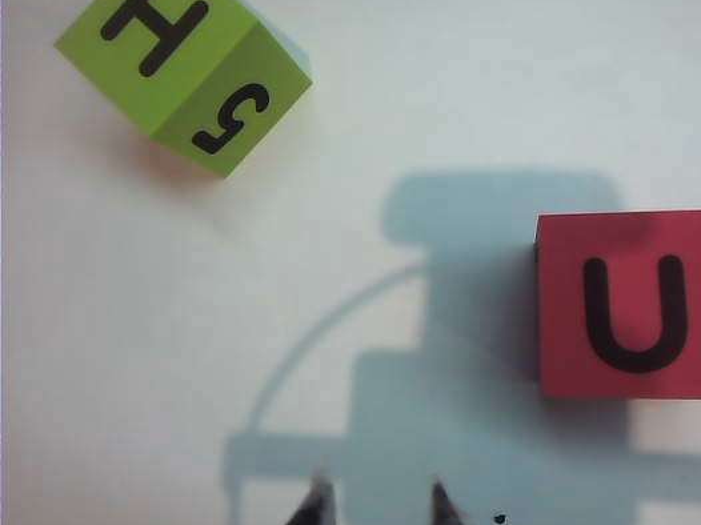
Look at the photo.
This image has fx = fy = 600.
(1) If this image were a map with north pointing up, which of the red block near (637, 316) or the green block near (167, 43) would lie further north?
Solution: The green block
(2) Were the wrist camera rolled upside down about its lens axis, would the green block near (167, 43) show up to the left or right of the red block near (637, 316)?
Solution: Right
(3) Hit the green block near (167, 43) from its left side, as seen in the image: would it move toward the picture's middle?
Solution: Yes
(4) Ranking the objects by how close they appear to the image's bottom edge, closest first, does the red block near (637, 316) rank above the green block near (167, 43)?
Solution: Yes
